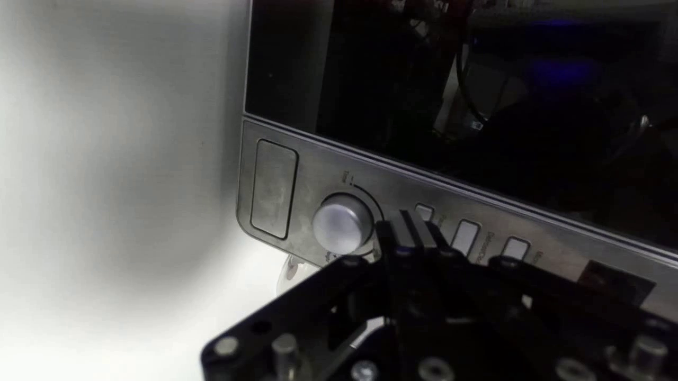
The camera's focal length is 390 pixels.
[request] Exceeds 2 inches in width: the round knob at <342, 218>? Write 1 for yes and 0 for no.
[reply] 0
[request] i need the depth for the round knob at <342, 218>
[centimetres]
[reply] 20.0
